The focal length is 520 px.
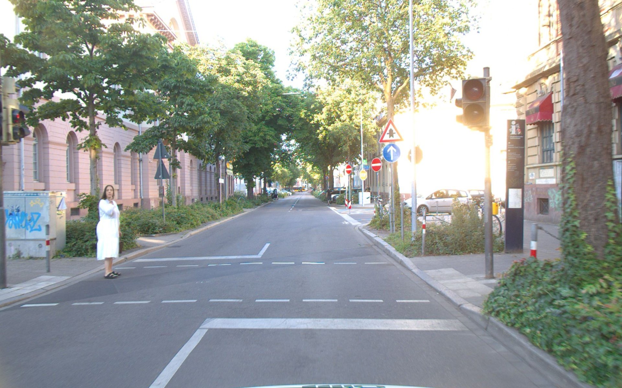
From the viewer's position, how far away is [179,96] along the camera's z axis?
2254cm

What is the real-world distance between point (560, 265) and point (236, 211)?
3178 cm

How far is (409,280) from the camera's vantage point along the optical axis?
9016 millimetres

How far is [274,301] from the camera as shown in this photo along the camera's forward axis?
739 centimetres

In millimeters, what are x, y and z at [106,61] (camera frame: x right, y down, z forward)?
(-5485, -3246, 13711)

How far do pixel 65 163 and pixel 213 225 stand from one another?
7.54 meters

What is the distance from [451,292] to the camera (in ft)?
25.9

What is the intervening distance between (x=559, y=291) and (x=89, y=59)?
15434 mm

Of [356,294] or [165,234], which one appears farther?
[165,234]

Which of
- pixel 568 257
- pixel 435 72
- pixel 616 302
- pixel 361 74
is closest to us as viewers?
pixel 616 302

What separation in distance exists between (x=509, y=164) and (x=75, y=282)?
9138 millimetres

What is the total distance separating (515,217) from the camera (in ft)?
36.7

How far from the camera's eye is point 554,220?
17.9 m

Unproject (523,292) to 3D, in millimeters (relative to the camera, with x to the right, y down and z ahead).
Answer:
(2356, 1104, 5955)

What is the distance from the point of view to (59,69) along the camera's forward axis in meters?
13.1

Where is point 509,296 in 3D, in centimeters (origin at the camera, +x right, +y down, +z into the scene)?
(223, 116, 603)

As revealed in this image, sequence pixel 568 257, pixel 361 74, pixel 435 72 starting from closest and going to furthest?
pixel 568 257 < pixel 361 74 < pixel 435 72

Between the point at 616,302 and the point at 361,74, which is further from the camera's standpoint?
the point at 361,74

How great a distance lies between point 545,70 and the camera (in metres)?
18.2

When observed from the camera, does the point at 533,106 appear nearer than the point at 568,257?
No

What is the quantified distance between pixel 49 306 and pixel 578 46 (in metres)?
7.29

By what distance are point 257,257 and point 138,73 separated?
19.8 ft

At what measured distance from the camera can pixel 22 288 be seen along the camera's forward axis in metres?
8.82
